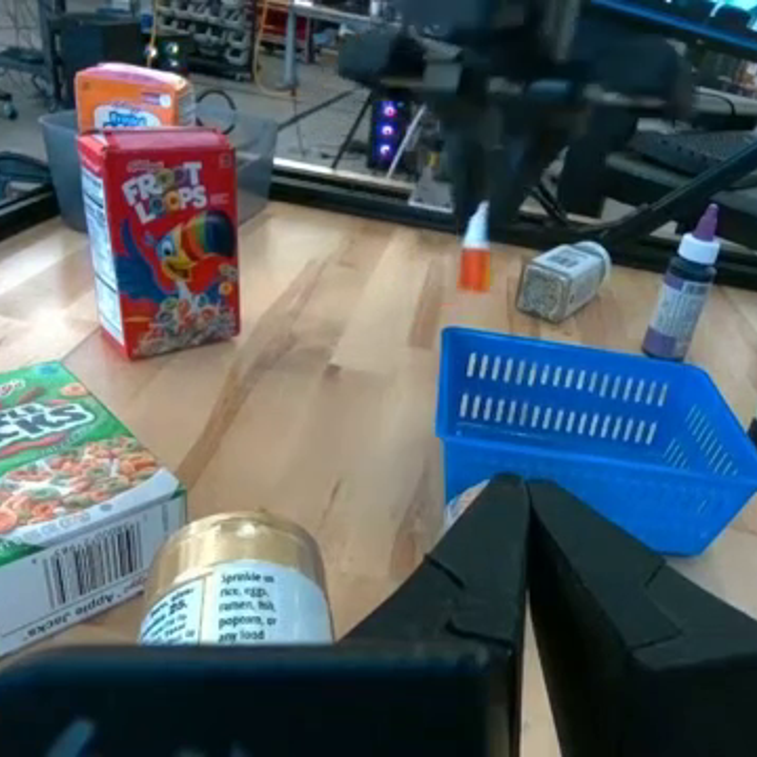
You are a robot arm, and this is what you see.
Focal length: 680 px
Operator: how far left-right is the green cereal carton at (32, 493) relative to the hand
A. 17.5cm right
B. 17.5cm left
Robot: B
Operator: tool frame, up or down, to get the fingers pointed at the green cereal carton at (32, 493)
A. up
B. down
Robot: B
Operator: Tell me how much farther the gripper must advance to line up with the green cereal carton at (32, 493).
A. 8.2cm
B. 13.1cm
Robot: B
